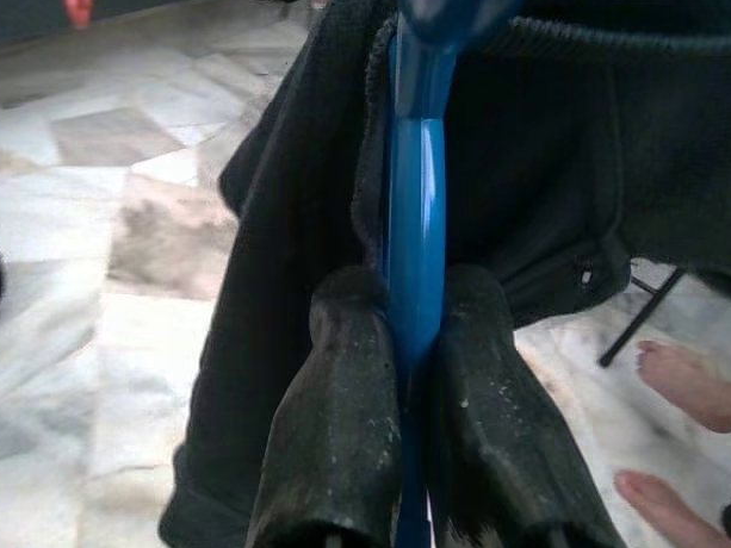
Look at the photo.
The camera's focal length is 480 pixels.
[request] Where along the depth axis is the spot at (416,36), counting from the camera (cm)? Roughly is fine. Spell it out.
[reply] seven centimetres
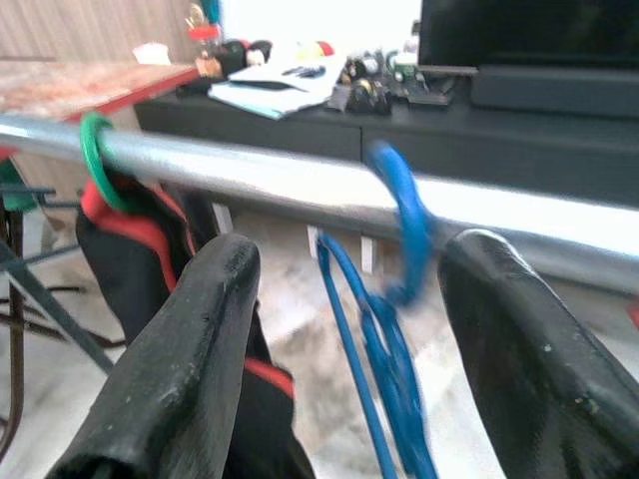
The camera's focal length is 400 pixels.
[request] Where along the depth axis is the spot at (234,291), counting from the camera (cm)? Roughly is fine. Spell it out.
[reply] eight centimetres
